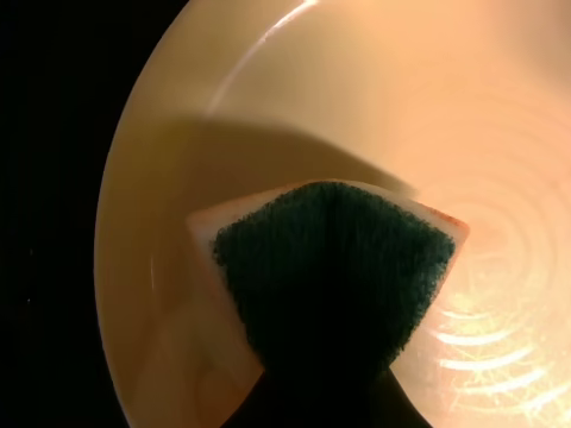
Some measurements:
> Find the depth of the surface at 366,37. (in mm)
95
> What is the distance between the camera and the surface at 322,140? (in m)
0.10
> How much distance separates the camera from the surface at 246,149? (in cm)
10
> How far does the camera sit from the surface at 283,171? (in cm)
10
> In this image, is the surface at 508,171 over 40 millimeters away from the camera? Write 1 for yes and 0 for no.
1
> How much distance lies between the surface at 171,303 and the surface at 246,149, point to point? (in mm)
44
